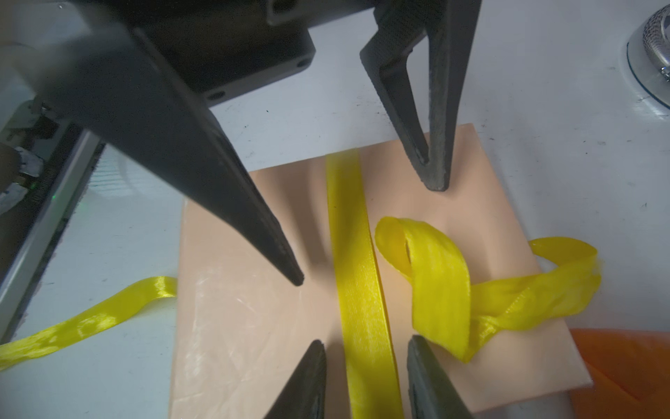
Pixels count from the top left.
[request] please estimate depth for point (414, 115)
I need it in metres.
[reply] It's roughly 0.123 m from the lens.
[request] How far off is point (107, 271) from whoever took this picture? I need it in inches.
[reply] Roughly 7.5 in from the viewpoint.
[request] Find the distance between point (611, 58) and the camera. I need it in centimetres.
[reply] That's 25.1 cm.
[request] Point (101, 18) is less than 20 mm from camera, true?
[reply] no
